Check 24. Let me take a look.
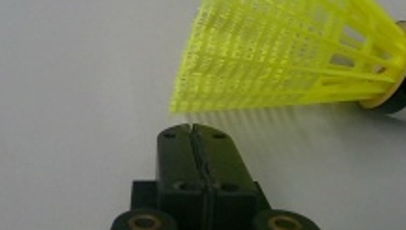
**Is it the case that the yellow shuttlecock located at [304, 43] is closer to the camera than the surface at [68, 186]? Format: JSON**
{"estimate": true}

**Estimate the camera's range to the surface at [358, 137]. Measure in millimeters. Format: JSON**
{"estimate_mm": 133}

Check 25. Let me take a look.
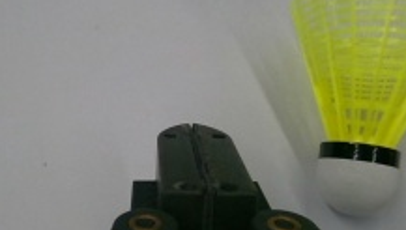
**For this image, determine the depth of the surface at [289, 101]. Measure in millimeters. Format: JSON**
{"estimate_mm": 181}

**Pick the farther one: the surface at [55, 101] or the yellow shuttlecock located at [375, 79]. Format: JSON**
{"estimate": "surface at [55, 101]"}

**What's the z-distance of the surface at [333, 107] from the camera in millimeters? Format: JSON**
{"estimate_mm": 151}

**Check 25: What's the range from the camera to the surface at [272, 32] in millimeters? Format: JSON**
{"estimate_mm": 198}

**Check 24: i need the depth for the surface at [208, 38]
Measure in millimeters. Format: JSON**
{"estimate_mm": 92}

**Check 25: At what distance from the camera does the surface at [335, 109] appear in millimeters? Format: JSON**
{"estimate_mm": 150}

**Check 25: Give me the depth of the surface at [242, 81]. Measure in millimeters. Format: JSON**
{"estimate_mm": 185}

